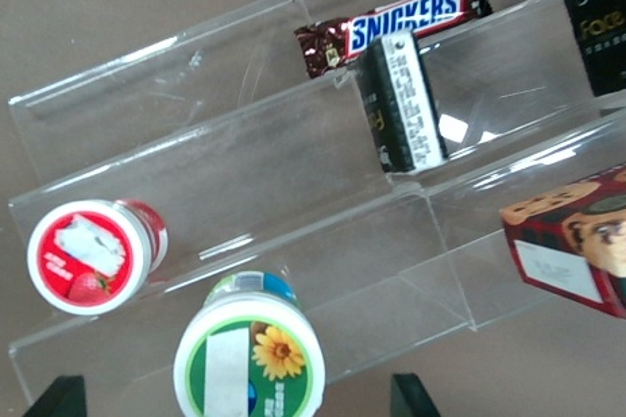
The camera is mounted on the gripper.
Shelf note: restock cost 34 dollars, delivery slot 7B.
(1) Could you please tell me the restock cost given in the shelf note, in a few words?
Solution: 34 dollars
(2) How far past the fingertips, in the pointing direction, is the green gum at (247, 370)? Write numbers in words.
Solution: three centimetres
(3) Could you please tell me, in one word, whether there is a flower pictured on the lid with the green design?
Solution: Yes
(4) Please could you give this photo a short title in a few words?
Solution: Packaged snacks on a transparent rack
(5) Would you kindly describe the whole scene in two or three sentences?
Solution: A clear plastic tiered rack holds several packaged items, including a Snickers bar, two round tubs with white-rimmed lids, and some dark boxes. A red box with cookies pictured on it sits at the right edge. Two dark gripper fingers are visible at the bottom of the view.
